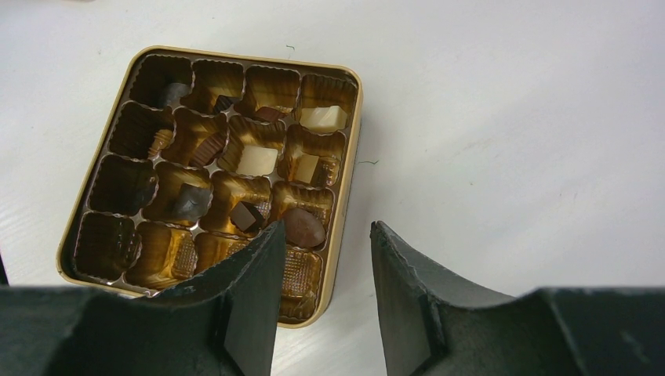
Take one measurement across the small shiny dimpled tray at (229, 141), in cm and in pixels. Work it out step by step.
True span ≈ 18.0 cm
Opposite edges: (97, 152), (346, 203)
Span in pixels = √((346 - 97)² + (203 - 152)²) = 254 px
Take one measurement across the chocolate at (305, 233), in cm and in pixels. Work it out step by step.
True span ≈ 2.9 cm
Opposite edges: (300, 209), (308, 248)
Span in pixels = √((308 - 300)² + (248 - 209)²) = 40 px
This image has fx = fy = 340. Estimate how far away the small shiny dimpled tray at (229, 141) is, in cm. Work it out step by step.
Distance = focal length · true span / span in pixels = 340 · 18.0 / 254 = 24.1 cm
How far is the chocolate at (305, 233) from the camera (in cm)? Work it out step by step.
Distance = focal length · true span / span in pixels = 340 · 2.9 / 40 = 24.6 cm
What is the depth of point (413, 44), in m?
0.31
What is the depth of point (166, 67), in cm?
26.6
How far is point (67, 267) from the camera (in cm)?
22.1
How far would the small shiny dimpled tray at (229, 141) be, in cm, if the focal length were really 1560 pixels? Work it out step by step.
Distance = focal length · true span / span in pixels = 1560 · 18.0 / 254 = 110.6 cm
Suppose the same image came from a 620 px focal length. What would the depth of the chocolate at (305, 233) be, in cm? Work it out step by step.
Distance = focal length · true span / span in pixels = 620 · 2.9 / 40 = 45.0 cm
